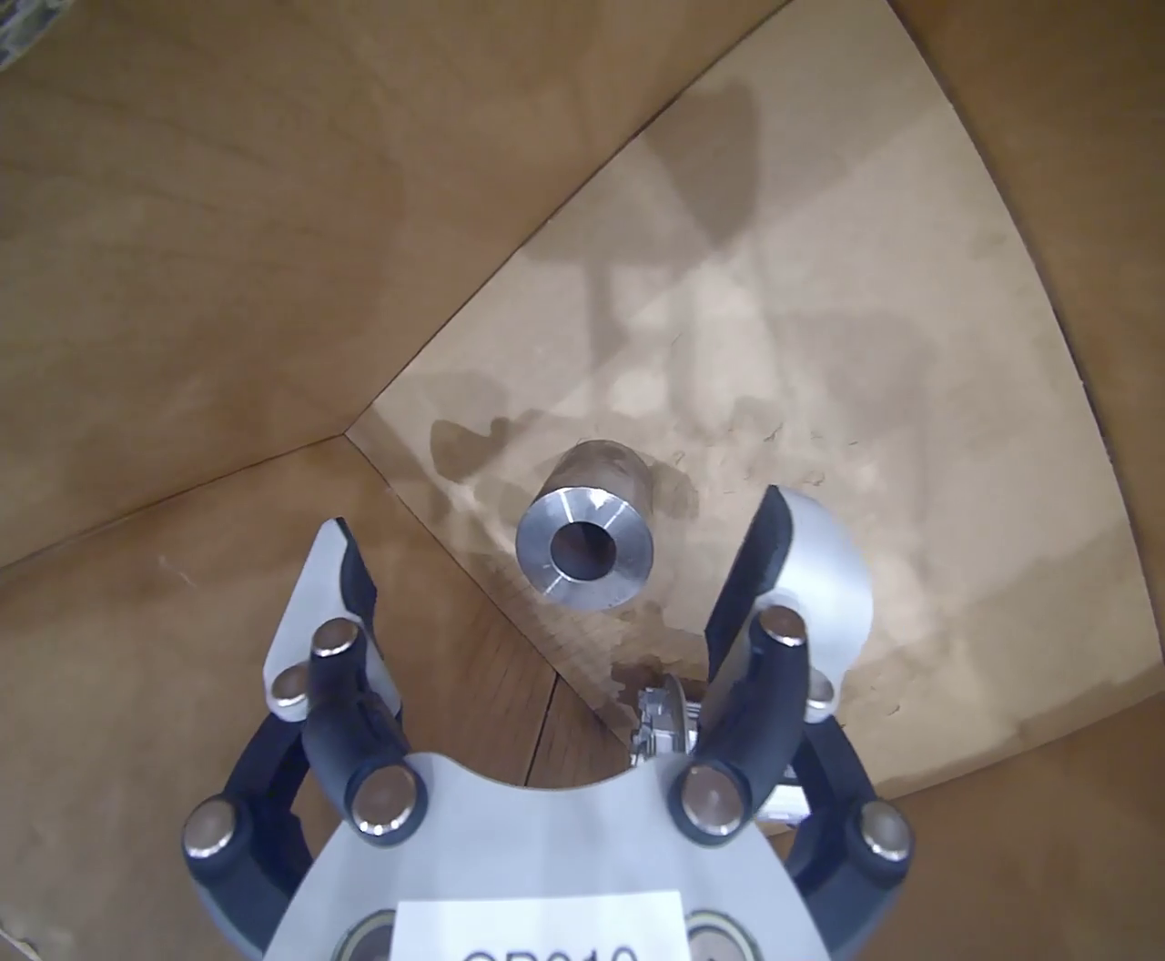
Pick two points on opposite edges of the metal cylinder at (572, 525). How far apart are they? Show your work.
True size ≈ 3.6 cm
Opposite edges: (519, 525), (648, 525)
Size in pixels = 648 - 519 = 129 px
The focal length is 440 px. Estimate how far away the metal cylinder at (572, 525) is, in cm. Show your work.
Depth = focal length · true size / size in pixels = 440 · 3.6 / 129 = 12.3 cm
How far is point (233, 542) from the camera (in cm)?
12.1
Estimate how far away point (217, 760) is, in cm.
9.2
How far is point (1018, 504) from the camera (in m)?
0.144
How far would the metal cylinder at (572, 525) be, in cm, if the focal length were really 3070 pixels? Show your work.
Depth = focal length · true size / size in pixels = 3070 · 3.6 / 129 = 85.7 cm
